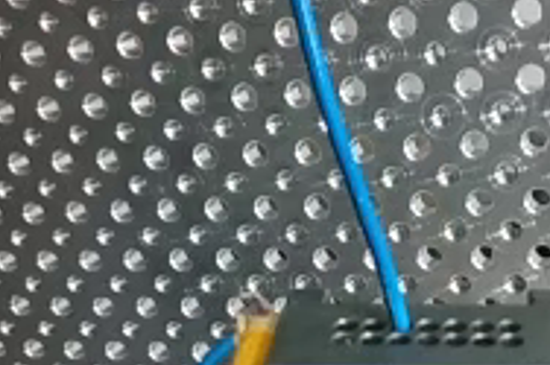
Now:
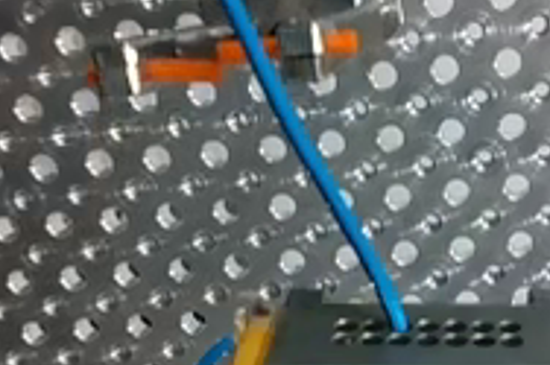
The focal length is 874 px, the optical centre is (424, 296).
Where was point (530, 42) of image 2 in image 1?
out of view
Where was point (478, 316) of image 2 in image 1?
on the gripper
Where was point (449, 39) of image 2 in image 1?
out of view
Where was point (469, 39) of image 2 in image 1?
out of view
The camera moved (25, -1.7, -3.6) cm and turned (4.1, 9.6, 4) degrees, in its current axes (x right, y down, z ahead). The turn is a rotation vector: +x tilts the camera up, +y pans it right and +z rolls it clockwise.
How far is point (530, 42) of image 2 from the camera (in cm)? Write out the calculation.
In image 1: out of view, so can't triangulate
Estimated depth: about 27.4 cm
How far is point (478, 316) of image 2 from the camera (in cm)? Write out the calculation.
In image 1: it moves with the camera, so can't triangulate
Estimated depth: about 12.7 cm
